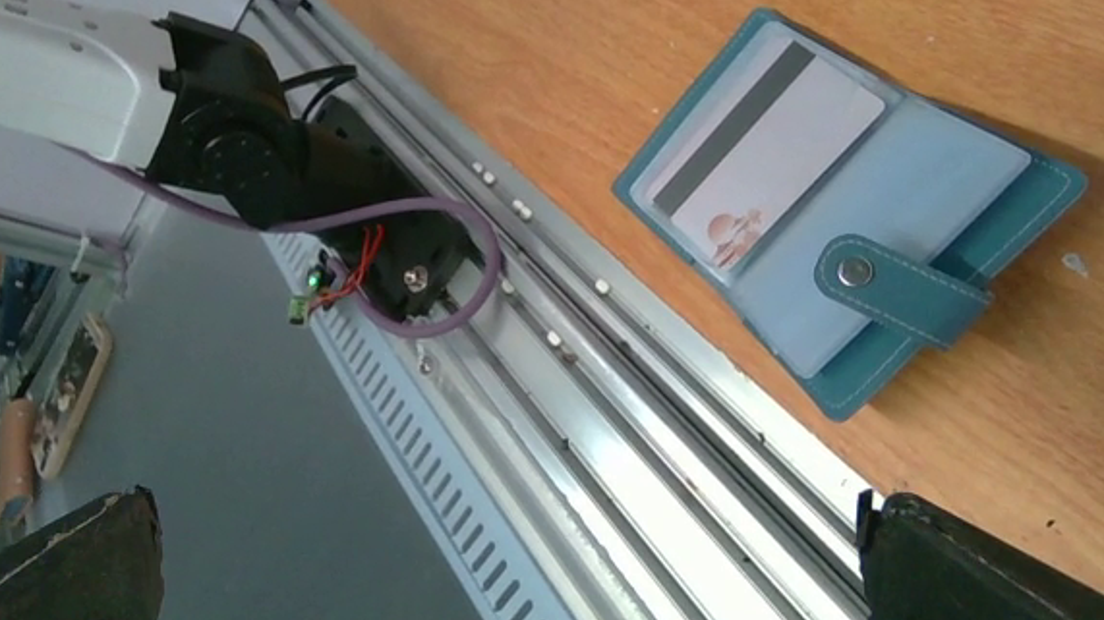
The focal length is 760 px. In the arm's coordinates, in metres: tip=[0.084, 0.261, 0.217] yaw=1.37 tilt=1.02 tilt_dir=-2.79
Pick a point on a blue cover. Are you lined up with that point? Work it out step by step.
Blue cover: at (919, 304)
Spot straight below the gripper: (931, 546)
Error right in the image ≈ 0.018 m
Error up in the image ≈ 0.067 m
Image right, in the arm's axes = (cos(yaw), sin(yaw)) = (cos(1.37), sin(1.37)) = (0.199, 0.980)
Image up, in the arm's axes = (-sin(yaw), cos(yaw)) = (-0.980, 0.199)
Move = error right × image right + error up × image up = 0.018 × (0.199, 0.980) + 0.067 × (-0.980, 0.199) = (-0.062, 0.031) m
Target = tip + move = (0.084, 0.261) + (-0.062, 0.031) = (0.022, 0.292) m
Length of the move = √((-0.062)² + 0.031²) = 0.069 m
Lined up (within 0.02 m)? 0.069 ≥ 0.02, so no
